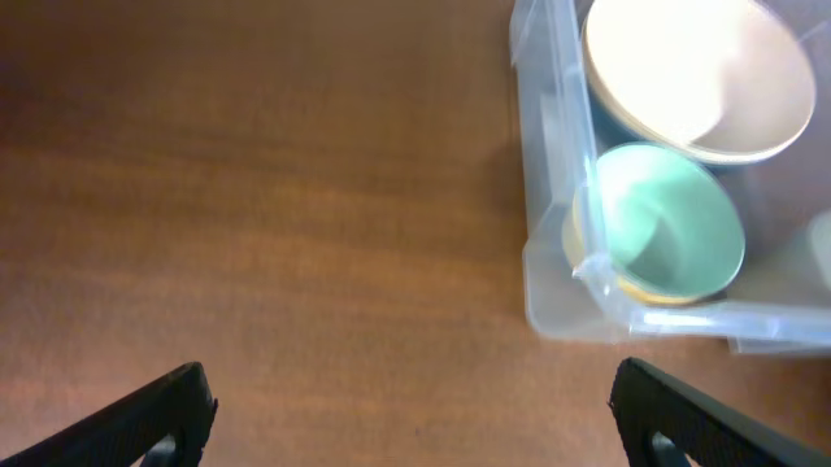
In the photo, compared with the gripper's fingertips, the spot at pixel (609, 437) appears lower.
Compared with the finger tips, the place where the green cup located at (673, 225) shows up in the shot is higher.
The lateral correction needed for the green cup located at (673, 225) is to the right.
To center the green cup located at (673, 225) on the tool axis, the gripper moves 21.5 cm right and 7.5 cm down.
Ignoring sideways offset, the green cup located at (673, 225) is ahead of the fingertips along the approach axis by 24.8 cm.
